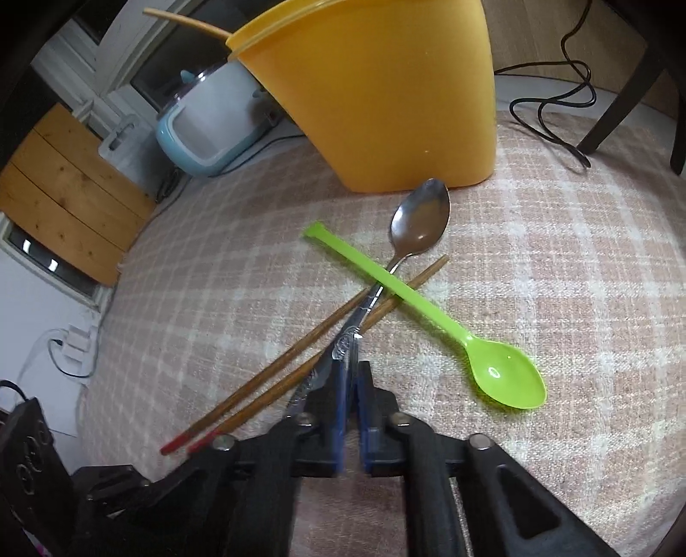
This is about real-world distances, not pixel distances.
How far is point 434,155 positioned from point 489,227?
0.05m

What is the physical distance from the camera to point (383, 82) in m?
0.09

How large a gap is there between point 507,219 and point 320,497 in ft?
0.61

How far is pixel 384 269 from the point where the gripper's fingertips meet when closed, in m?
0.06

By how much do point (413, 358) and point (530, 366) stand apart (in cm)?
5.6

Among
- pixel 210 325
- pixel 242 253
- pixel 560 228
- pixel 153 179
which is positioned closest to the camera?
pixel 560 228

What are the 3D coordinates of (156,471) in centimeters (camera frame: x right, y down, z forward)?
(-17.7, 16.5, 15.7)

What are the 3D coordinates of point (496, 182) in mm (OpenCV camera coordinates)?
(100, -75, 141)

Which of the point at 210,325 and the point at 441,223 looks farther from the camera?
the point at 210,325

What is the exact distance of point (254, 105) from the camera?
12.02 inches

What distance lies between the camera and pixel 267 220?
22.1 centimetres

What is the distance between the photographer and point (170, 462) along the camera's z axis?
0.15 m

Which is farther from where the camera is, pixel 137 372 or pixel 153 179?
pixel 153 179

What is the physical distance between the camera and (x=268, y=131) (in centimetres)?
34.7

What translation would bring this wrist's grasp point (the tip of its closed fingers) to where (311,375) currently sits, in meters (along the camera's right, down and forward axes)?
(-0.019, 0.005, 0.004)

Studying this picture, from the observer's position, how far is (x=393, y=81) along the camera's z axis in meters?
0.09

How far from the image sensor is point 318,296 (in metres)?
0.16

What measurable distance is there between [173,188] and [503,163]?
618 millimetres

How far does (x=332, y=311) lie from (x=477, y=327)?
3.17 inches

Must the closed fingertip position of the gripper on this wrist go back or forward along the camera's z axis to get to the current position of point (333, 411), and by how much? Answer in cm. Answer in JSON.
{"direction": "back", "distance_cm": 4.6}

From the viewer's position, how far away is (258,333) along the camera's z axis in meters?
0.17

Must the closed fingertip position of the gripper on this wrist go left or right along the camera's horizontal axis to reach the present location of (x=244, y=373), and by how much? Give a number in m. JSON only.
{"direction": "left", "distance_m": 0.068}

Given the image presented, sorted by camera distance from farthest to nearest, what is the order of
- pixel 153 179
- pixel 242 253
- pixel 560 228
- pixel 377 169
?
1. pixel 153 179
2. pixel 242 253
3. pixel 377 169
4. pixel 560 228

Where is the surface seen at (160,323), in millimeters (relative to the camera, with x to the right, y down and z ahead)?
(-203, 30, 238)

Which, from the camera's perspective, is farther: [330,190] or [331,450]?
[330,190]

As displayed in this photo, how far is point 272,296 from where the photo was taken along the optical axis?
0.583 feet

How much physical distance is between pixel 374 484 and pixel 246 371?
0.348 feet
